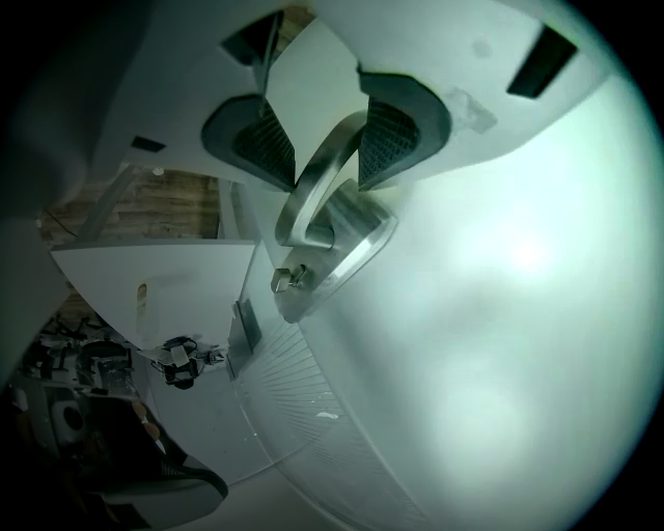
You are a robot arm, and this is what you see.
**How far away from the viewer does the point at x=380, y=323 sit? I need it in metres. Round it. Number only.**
0.20

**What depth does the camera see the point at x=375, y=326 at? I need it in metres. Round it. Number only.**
0.22

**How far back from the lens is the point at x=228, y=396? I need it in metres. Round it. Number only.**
1.59

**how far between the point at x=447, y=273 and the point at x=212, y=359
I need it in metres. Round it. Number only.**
1.57

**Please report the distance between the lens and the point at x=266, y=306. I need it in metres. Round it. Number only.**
0.50

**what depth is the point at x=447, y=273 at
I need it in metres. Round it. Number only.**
0.15

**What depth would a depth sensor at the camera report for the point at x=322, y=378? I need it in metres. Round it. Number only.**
0.32

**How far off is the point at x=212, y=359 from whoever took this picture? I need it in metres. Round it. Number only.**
0.99

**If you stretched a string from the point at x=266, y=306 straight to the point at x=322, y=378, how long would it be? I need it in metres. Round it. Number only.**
0.30

